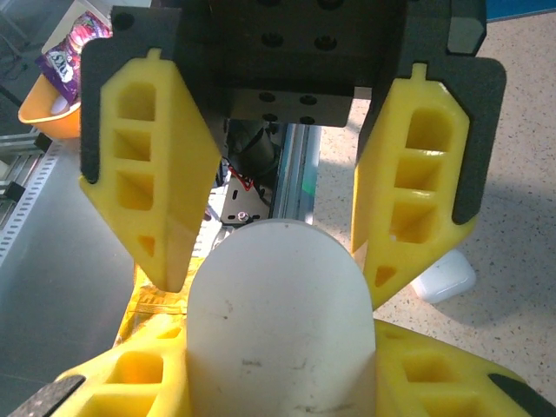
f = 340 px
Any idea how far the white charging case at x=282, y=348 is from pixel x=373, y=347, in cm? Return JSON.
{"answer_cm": 2.0}
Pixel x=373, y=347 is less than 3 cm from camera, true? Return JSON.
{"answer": false}
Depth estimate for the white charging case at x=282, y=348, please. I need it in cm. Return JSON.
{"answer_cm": 6.7}
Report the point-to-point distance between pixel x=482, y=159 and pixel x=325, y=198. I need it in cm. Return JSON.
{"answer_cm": 35.6}
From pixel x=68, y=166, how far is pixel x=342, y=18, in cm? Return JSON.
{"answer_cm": 67.7}
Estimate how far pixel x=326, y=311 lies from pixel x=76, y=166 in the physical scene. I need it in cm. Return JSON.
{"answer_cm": 68.3}
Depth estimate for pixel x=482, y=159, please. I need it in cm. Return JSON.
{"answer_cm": 8.1}
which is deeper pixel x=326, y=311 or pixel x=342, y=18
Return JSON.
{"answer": "pixel x=342, y=18"}
